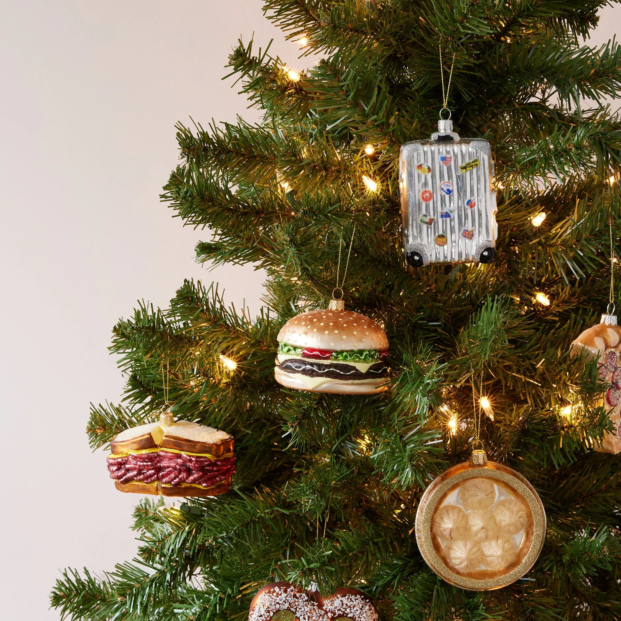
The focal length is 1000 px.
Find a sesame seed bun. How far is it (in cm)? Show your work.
Position in the image: (334, 331)
Edge pixels: (281, 330), (385, 335)
Size in pixels = sqrt((385 - 281)^2 + (335 - 330)^2) = 104 px
Actual size ≈ 8.2 cm
Distance = focal length * actual size / size in pixels = 1000 * 8.2 / 104 = 78.8 cm
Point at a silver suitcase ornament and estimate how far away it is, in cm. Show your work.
Position in the image: (447, 199)
Edge pixels: (443, 121), (451, 262)
Size in pixels = sqrt((451 - 443)^2 + (262 - 121)^2) = 141 px
Actual size ≈ 11.3 cm
Distance = focal length * actual size / size in pixels = 1000 * 11.3 / 141 = 80.1 cm
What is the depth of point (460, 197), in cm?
79.3
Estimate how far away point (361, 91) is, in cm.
80.0
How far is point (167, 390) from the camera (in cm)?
90.8
